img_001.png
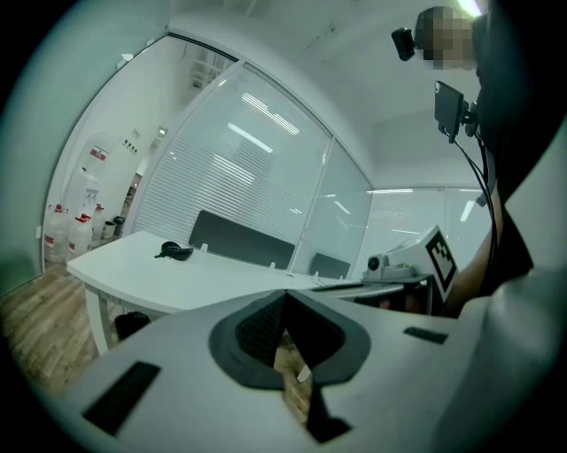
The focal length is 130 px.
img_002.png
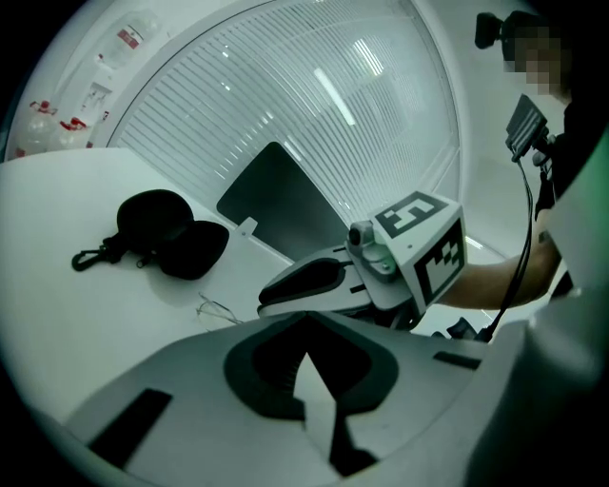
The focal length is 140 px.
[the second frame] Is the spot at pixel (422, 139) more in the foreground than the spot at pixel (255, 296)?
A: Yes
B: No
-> B
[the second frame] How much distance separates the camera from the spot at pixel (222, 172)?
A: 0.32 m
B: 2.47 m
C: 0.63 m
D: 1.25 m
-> A
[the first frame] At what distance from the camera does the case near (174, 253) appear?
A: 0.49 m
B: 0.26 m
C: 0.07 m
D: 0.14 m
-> A
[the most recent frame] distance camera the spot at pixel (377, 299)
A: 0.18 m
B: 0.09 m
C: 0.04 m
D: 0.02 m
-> B
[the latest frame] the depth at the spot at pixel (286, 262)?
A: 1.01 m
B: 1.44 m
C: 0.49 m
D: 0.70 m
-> C
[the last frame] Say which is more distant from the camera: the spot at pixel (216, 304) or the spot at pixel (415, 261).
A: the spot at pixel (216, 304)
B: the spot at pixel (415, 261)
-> A
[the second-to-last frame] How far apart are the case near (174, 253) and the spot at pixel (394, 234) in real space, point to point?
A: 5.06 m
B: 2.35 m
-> B
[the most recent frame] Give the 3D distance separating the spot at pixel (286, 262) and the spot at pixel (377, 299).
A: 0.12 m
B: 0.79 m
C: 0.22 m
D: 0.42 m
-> D
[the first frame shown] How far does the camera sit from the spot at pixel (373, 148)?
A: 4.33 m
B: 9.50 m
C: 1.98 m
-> C
